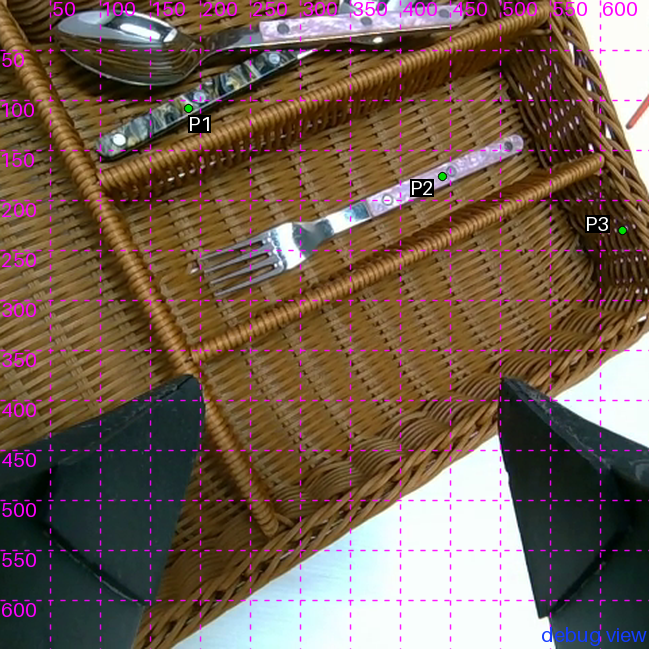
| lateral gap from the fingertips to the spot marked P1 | 8.7 cm left |
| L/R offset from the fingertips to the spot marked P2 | 4.9 cm right |
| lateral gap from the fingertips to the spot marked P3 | 15.9 cm right |
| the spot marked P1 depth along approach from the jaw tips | 17.6 cm |
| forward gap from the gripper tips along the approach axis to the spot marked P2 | 18.7 cm |
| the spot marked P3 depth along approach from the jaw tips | 16.8 cm |
